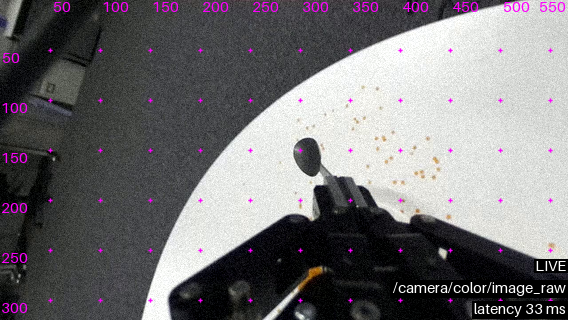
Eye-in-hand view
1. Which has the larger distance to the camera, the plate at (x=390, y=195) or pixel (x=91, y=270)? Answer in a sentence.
Comparing the plate at (x=390, y=195) with pixel (x=91, y=270), the object at greater depth is pixel (x=91, y=270).
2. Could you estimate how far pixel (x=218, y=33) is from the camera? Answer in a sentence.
The range from the camera to pixel (x=218, y=33) is 79.6 inches.
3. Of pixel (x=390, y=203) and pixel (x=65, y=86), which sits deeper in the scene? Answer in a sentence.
Looking at pixel (x=390, y=203) and pixel (x=65, y=86), the one further back is pixel (x=65, y=86).
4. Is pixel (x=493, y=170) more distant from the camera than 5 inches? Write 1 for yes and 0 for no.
1
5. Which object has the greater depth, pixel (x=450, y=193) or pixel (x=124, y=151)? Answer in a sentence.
Comparing pixel (x=450, y=193) with pixel (x=124, y=151), the object at greater depth is pixel (x=124, y=151).
